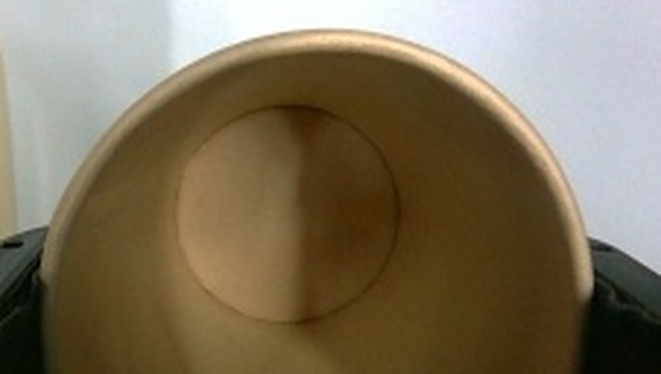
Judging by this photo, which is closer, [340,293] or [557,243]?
[557,243]

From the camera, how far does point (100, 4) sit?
0.797 ft

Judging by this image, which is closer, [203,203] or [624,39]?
[203,203]

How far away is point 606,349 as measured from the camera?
0.248ft

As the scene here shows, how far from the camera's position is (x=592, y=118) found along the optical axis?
0.27m

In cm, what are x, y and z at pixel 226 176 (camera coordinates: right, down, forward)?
(-2.4, -0.2, 14.3)

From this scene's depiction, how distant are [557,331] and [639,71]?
0.22 m

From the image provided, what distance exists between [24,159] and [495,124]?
22.6 cm

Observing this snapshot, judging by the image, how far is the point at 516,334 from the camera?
89 millimetres

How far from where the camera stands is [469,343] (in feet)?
0.32

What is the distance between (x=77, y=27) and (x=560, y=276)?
0.719ft

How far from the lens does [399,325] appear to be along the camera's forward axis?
12.3 centimetres

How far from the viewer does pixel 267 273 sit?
15.0 centimetres

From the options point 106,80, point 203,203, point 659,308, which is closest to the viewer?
point 659,308

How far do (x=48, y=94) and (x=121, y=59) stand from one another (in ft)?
0.11

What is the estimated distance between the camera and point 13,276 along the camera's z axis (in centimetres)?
7.3

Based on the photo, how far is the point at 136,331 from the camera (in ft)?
0.31

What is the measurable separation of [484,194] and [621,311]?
0.084 ft

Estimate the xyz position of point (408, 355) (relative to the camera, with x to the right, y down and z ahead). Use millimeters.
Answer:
(13, 29, 110)

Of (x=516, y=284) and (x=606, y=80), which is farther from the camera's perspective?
(x=606, y=80)

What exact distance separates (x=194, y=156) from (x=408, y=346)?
0.06 metres

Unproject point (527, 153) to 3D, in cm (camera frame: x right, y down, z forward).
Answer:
(2.1, -0.3, 7.3)

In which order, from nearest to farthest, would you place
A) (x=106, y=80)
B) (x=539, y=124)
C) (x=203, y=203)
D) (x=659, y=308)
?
(x=659, y=308), (x=203, y=203), (x=106, y=80), (x=539, y=124)
